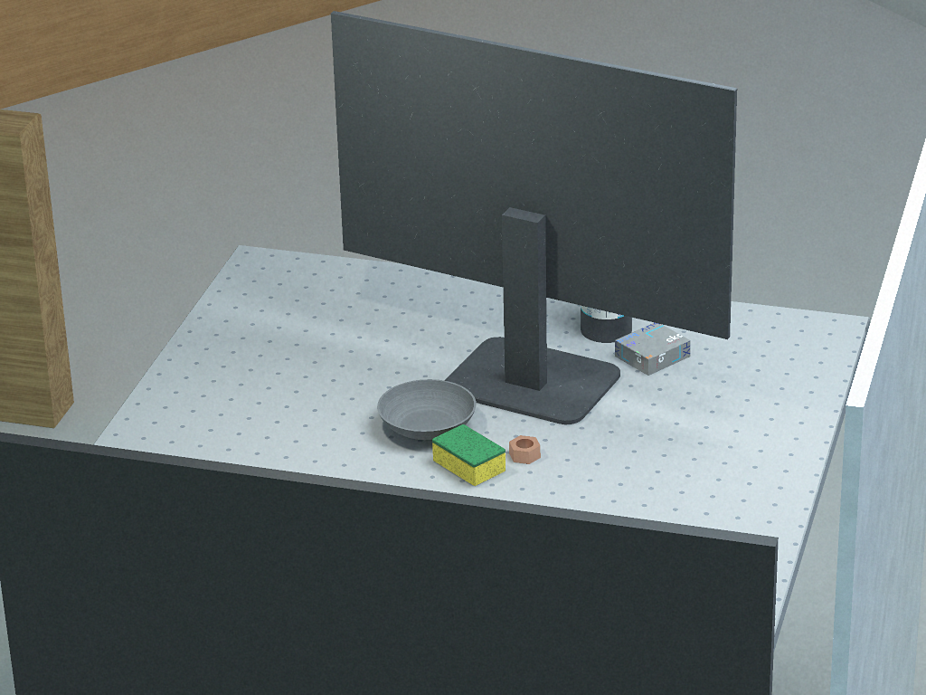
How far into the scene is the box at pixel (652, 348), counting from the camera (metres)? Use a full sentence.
The box at pixel (652, 348) is at a depth of 3.92 m.
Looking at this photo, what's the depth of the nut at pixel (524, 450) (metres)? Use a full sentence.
In this image, the depth of the nut at pixel (524, 450) is roughly 3.71 m.
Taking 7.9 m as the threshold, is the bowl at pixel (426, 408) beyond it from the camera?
nope
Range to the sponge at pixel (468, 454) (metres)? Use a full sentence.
In camera coordinates, the sponge at pixel (468, 454) has a depth of 3.68 m.
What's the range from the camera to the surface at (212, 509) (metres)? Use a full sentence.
The z-distance from the camera to the surface at (212, 509) is 3.41 m.
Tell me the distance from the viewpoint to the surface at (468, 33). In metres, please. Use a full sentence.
The range from the camera to the surface at (468, 33) is 7.12 m.
